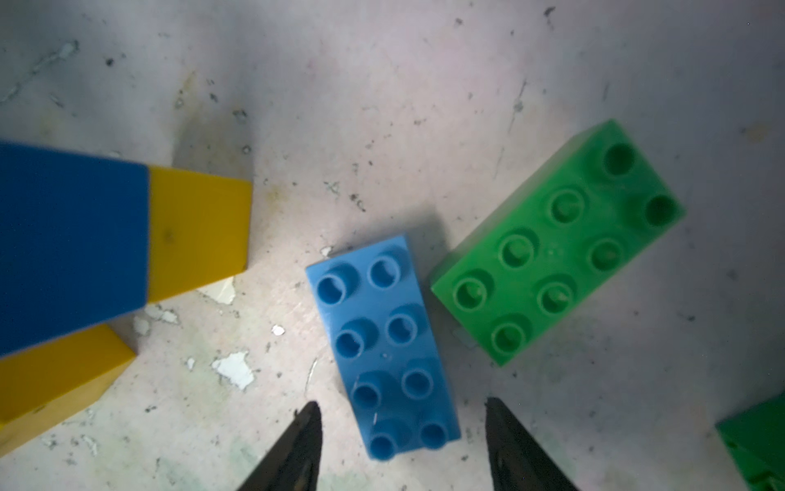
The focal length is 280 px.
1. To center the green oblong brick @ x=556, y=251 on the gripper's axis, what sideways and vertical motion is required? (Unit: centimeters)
4.4 cm right, 5.4 cm up
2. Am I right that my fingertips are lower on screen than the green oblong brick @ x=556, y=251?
yes
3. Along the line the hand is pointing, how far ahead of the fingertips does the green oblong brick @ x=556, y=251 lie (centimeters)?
~0.7 cm
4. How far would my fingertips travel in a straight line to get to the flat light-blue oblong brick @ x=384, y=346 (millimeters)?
~27 mm
